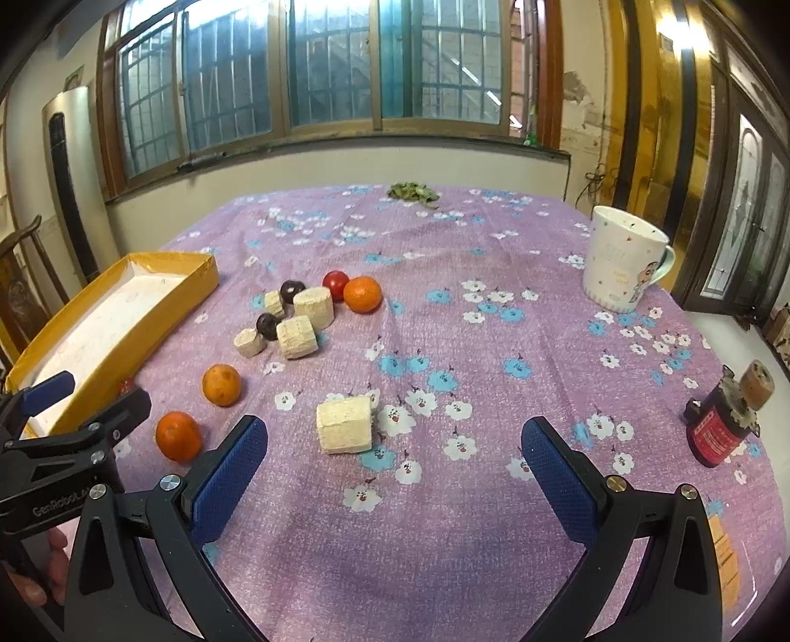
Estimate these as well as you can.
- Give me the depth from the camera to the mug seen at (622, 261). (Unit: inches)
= 9.6
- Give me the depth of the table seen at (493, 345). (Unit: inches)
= 9.8
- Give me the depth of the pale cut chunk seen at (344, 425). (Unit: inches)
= 6.4
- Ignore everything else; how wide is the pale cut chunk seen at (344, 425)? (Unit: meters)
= 0.033
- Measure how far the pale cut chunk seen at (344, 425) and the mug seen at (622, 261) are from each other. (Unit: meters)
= 0.306
